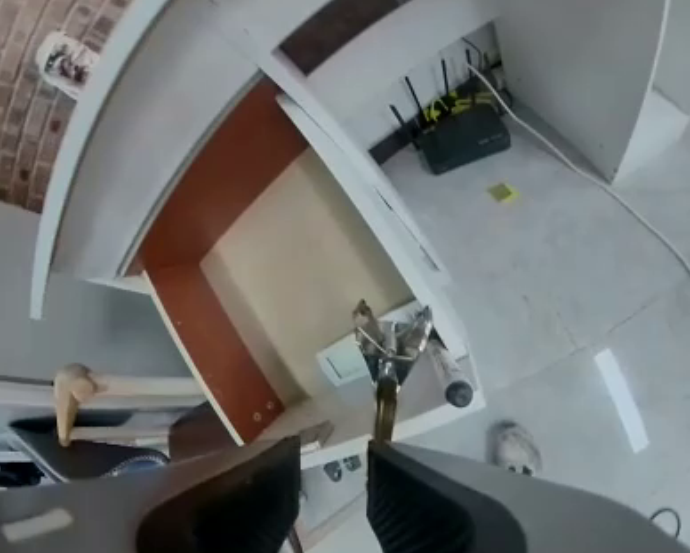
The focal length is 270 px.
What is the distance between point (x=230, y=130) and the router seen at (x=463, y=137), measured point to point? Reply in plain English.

Roughly 69.5cm in a straight line.

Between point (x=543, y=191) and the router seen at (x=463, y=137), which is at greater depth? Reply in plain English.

The router seen at (x=463, y=137) sits farther back.

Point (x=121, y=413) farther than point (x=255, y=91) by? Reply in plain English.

My estimate is 28.4cm.

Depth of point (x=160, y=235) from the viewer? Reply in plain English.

Maybe 27.1cm.

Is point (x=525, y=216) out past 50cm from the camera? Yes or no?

Yes.

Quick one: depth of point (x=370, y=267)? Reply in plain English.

30.1cm, roughly.

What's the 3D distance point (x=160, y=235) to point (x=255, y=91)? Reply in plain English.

Just about 18.7cm.

